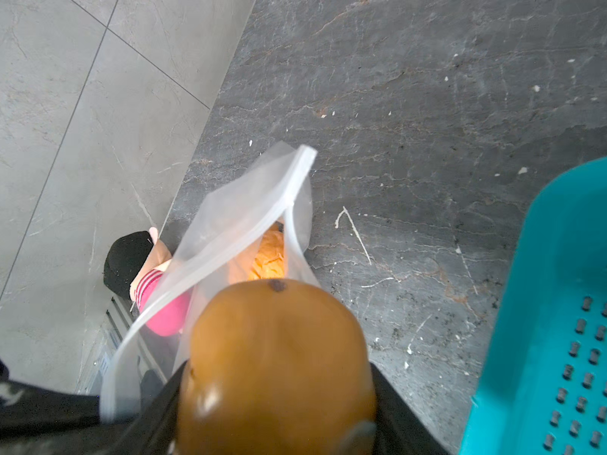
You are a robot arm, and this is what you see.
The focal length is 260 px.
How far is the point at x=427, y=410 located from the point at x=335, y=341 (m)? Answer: 0.209 m
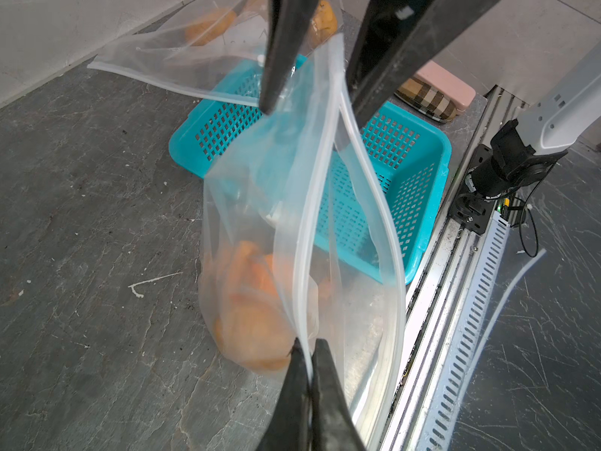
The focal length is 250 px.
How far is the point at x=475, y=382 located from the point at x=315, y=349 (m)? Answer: 0.416 m
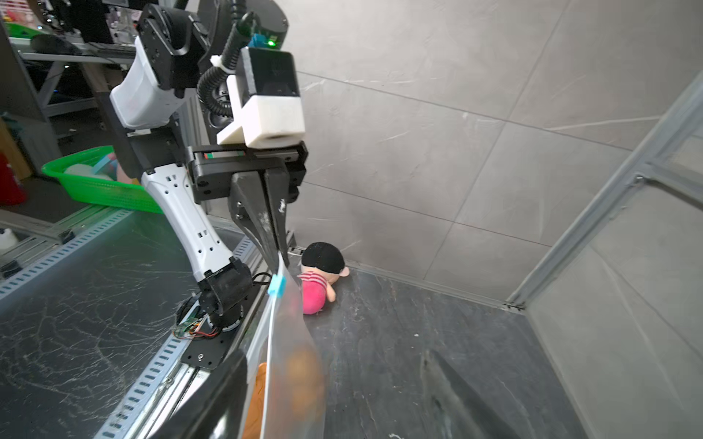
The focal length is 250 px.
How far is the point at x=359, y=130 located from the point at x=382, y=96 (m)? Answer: 0.086 m
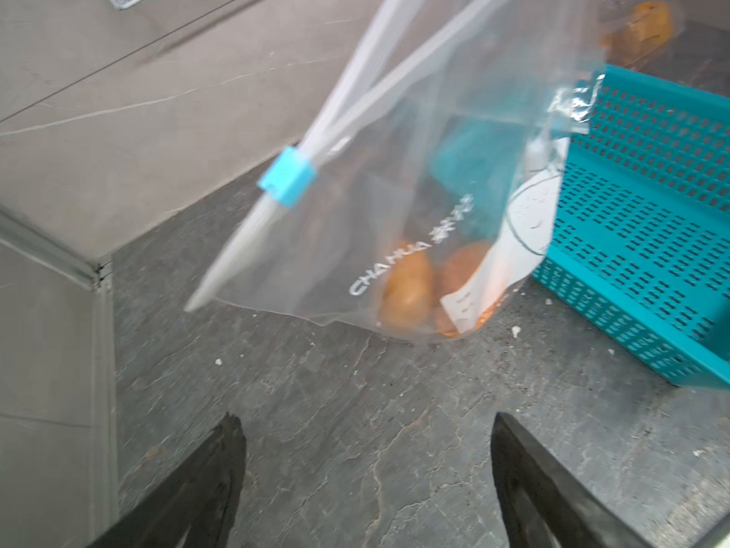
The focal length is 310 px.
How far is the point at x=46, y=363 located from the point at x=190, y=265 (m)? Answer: 0.227 m
